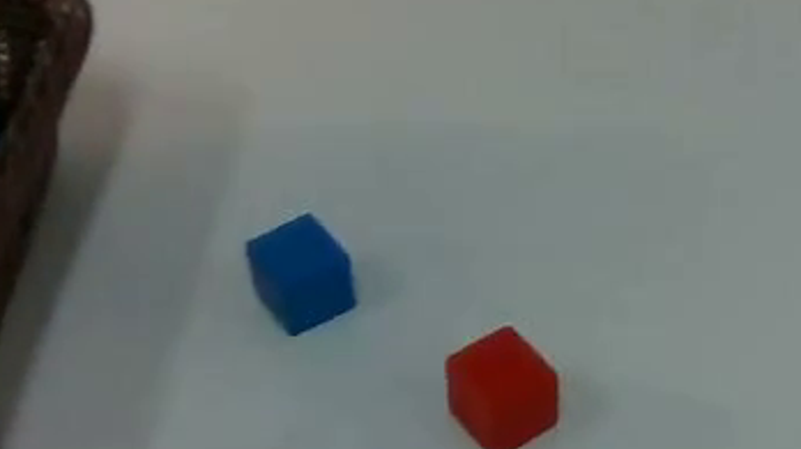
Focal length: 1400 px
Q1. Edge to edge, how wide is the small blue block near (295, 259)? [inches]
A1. approximately 1.4 inches

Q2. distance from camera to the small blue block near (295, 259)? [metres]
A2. approximately 0.518 metres

